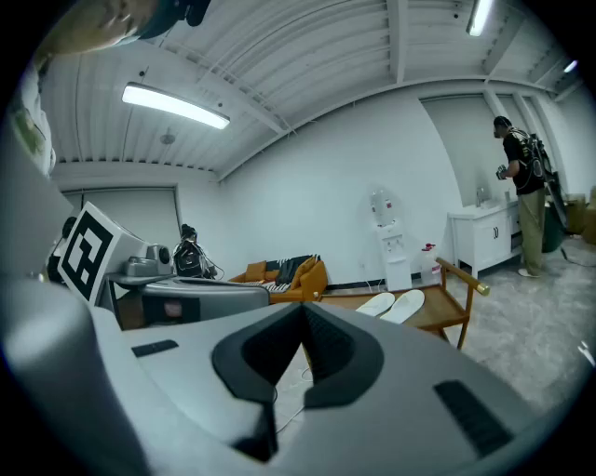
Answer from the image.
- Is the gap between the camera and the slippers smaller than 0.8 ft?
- no
